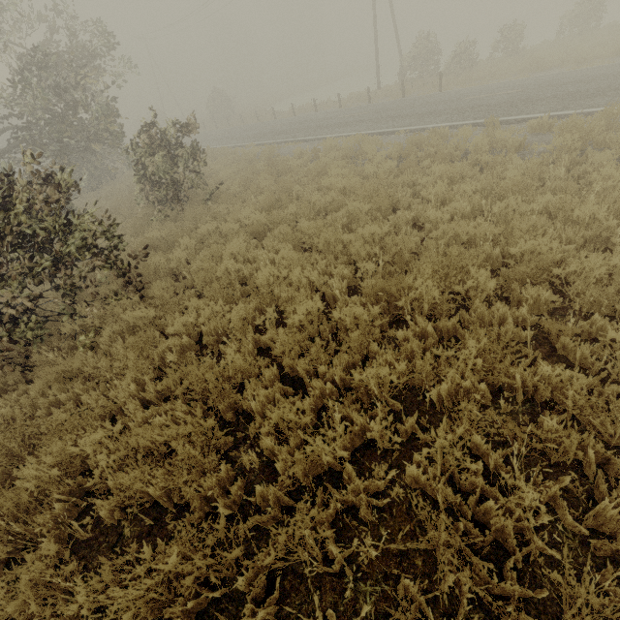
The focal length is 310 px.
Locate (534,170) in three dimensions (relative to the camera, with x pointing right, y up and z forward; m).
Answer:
(4.82, 3.01, 6.66)

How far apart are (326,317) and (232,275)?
7.87 ft

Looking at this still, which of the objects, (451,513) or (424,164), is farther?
(424,164)

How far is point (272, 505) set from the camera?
9.70ft

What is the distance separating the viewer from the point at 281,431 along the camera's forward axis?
149 inches

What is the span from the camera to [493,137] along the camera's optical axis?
9.21 metres

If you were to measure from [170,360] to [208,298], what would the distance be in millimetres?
1462

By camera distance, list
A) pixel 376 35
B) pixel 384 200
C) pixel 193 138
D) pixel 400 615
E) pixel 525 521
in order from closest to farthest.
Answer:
pixel 400 615, pixel 525 521, pixel 384 200, pixel 376 35, pixel 193 138

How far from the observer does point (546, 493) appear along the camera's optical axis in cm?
260

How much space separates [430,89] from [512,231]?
67.0ft

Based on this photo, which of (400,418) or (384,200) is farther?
(384,200)

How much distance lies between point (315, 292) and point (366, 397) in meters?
2.66

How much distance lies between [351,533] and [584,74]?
58.6 feet

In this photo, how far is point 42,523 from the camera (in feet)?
10.8

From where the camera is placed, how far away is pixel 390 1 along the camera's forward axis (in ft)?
74.6

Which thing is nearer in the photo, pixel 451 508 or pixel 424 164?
pixel 451 508

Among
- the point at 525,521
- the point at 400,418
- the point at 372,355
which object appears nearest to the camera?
the point at 525,521

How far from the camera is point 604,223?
4.94m

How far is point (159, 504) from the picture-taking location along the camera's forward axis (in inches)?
136

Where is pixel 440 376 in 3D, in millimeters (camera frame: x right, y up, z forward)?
(1538, -783, 3658)

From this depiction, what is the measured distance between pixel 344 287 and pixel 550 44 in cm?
2704

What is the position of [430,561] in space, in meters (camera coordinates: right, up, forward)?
(0.99, -2.06, 2.54)
